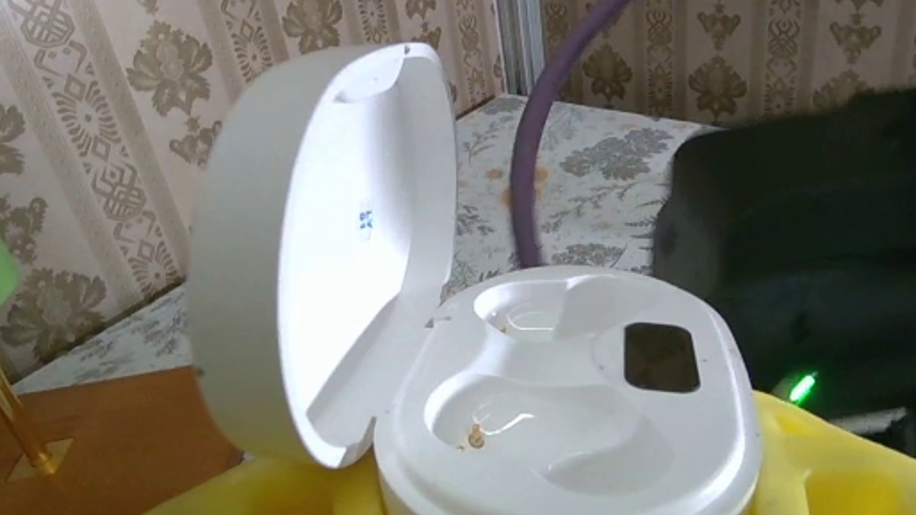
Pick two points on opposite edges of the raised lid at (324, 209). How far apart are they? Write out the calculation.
True size ≈ 3.7 cm
Opposite edges: (304, 458), (337, 49)
Size in the image = √((337 − 304)² + (458 − 49)²) = 410 px
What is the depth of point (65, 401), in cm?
42.0
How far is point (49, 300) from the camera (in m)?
0.491
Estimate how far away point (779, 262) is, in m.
0.138
